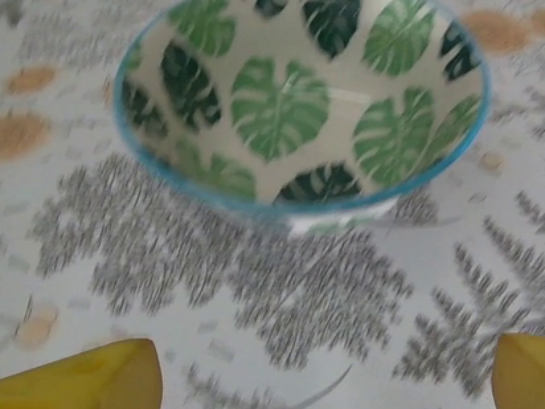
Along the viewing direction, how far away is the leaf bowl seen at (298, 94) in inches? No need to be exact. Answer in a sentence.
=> The leaf bowl seen at (298, 94) sits about 9 in away.
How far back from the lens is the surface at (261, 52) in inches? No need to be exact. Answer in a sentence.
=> It's about 9 in away.
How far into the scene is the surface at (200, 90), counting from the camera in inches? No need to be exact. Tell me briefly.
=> Around 8 in.
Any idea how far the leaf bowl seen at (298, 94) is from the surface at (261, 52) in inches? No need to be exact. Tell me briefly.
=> Straight line: 1 in.
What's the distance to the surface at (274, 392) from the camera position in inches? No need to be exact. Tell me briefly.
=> About 6 in.
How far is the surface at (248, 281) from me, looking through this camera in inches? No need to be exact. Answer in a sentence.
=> The depth is 7 in.
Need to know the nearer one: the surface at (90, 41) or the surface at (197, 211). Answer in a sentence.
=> That's the surface at (197, 211).
